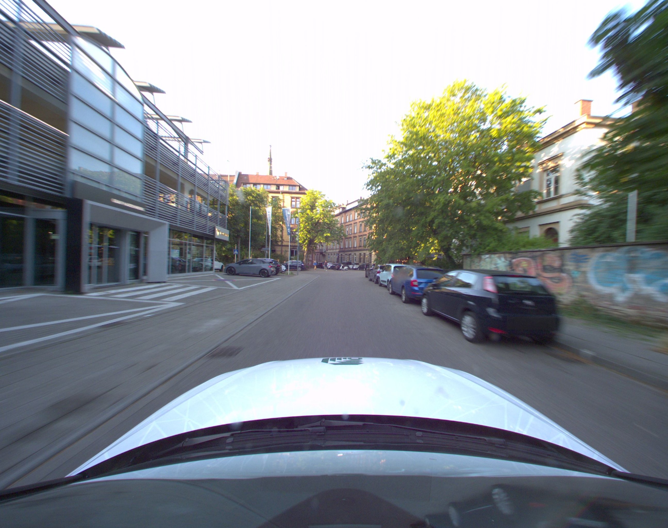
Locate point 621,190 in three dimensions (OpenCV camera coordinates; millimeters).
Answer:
(5741, -1450, 5073)

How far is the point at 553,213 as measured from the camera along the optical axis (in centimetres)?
1605

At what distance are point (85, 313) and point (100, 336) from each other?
2.33 metres

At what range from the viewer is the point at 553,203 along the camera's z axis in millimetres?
16174

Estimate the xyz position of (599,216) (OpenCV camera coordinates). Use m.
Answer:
(11.26, -1.95, 10.80)

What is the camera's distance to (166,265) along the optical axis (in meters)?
12.7

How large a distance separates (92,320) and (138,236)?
7.65 meters

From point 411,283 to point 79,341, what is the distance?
28.8 feet

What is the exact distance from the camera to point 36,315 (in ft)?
18.9

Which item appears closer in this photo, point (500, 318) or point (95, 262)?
point (500, 318)

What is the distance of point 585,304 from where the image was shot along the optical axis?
753 centimetres

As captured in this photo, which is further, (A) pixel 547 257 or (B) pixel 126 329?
(A) pixel 547 257

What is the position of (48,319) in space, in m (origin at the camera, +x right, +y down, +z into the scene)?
(-6.47, 1.25, 5.57)

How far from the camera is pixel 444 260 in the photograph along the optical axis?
64.2ft

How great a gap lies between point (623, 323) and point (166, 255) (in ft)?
56.7

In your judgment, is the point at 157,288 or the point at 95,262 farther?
the point at 157,288

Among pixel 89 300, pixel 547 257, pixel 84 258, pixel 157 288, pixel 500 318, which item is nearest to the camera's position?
pixel 500 318

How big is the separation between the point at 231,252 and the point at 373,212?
113 feet

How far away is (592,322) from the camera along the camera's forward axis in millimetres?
6697

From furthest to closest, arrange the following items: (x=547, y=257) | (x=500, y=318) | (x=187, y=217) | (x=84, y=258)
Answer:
(x=187, y=217)
(x=547, y=257)
(x=84, y=258)
(x=500, y=318)

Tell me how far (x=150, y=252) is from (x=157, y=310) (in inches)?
255

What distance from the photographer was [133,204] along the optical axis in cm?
1136

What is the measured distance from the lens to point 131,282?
1151cm
